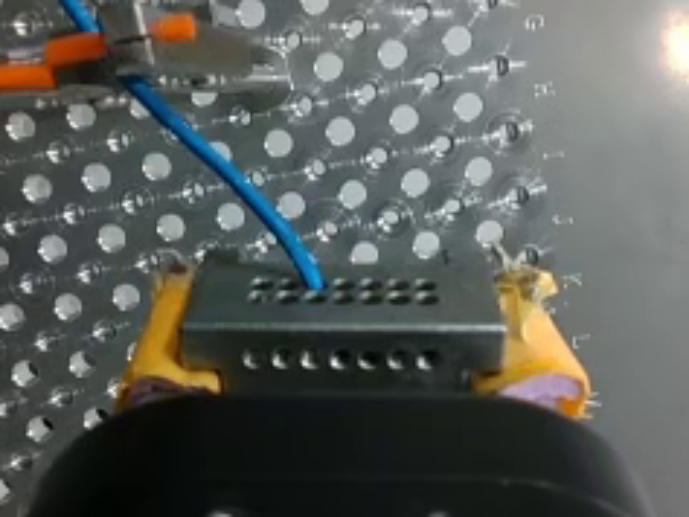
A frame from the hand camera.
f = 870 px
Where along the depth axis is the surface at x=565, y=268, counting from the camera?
Depth: 30.4 cm.
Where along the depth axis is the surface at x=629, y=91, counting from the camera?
Depth: 29.1 cm.
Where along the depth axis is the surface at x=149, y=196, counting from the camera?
Depth: 29.4 cm.
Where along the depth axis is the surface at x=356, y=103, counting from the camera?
Depth: 29.7 cm.
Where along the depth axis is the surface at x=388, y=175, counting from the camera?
Depth: 30.1 cm.
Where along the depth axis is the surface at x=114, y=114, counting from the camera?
Depth: 28.9 cm.
